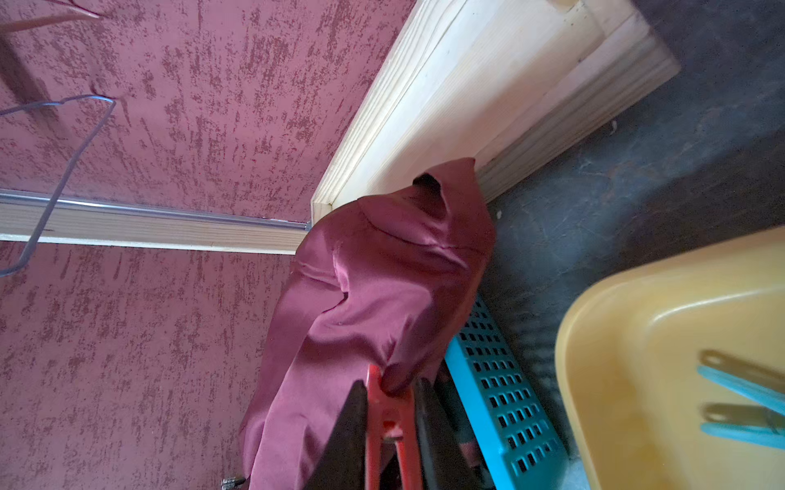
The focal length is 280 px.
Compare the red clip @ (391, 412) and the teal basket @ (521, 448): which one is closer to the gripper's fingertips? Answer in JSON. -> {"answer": "red clip"}
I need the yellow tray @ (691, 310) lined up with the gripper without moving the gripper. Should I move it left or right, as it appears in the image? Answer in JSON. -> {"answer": "left"}
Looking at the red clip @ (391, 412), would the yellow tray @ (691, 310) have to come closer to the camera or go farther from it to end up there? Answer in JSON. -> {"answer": "closer"}
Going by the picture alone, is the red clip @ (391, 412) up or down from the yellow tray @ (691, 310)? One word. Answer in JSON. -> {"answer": "down"}
